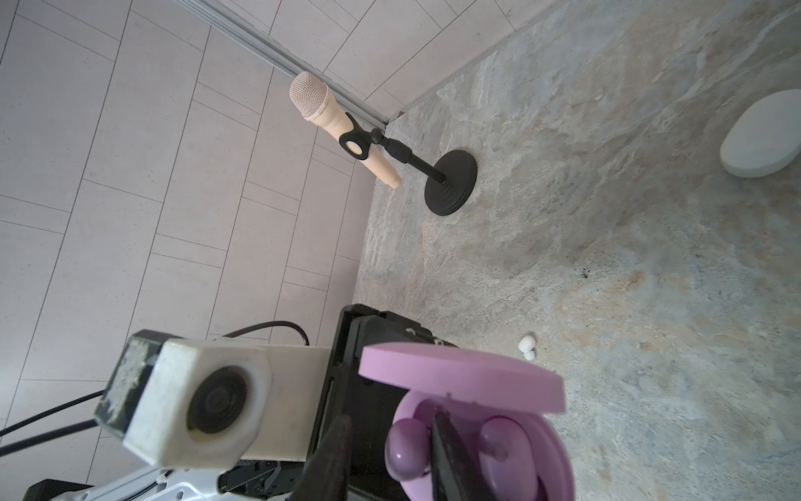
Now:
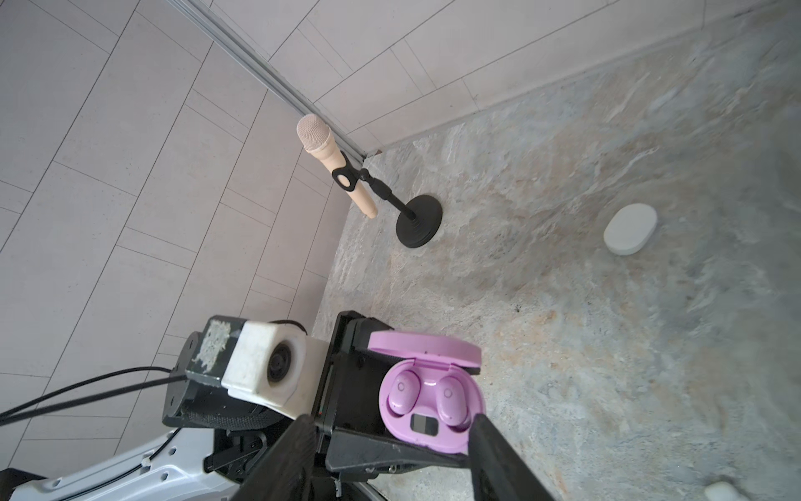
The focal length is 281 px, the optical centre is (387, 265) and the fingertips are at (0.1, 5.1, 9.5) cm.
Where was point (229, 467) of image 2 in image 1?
[246, 486]
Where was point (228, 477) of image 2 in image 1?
[248, 495]
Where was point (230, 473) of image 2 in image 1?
[248, 492]
